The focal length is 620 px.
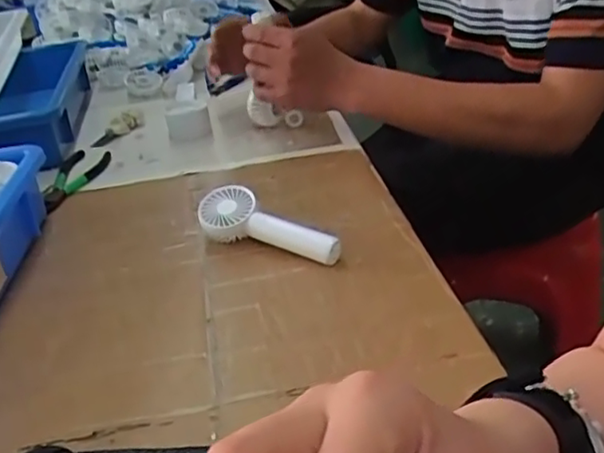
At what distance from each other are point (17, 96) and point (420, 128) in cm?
64.7

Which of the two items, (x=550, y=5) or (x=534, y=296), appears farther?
(x=534, y=296)

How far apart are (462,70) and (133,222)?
2.098ft

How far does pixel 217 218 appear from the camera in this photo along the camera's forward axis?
1.907ft

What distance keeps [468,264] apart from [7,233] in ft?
2.182

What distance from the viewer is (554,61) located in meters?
0.784

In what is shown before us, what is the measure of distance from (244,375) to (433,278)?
6.89 inches

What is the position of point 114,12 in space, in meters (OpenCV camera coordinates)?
(-0.360, -0.412, 1.176)

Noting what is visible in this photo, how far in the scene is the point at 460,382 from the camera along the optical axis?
439 mm

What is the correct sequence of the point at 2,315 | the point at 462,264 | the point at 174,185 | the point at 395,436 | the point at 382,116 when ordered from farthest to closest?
the point at 462,264
the point at 382,116
the point at 174,185
the point at 2,315
the point at 395,436

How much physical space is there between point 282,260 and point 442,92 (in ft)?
1.146

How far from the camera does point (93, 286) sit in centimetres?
54.9

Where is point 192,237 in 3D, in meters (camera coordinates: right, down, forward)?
(-0.108, 0.011, 0.609)

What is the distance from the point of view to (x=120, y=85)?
3.291 feet

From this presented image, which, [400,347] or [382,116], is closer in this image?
[400,347]

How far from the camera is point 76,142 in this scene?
804 millimetres

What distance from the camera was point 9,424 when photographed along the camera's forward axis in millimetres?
417

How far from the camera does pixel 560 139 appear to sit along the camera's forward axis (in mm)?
751

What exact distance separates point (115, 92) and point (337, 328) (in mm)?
682

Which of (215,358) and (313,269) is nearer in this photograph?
(215,358)

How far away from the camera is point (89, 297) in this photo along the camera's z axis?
21.09 inches

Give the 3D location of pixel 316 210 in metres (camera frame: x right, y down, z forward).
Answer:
(0.014, -0.017, 0.639)

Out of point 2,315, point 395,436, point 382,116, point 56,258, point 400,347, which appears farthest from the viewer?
point 382,116
